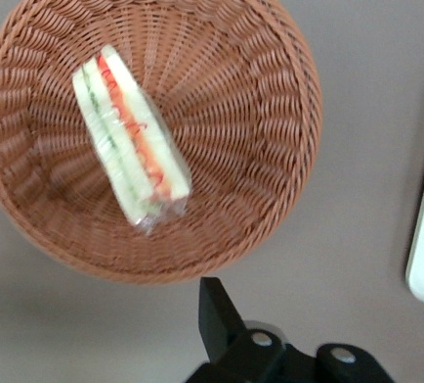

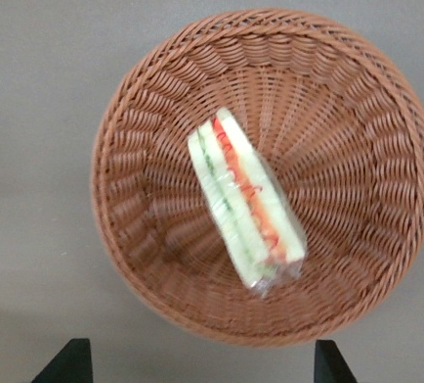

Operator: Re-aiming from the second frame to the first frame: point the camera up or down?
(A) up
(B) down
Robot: B
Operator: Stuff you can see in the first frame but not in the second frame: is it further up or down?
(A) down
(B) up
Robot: A
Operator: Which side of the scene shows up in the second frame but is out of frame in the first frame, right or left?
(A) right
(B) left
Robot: B
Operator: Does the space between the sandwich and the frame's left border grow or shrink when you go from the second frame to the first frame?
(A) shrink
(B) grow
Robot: A
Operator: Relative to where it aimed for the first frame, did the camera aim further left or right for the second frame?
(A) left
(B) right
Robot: A
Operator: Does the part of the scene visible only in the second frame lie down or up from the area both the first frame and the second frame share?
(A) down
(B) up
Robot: B
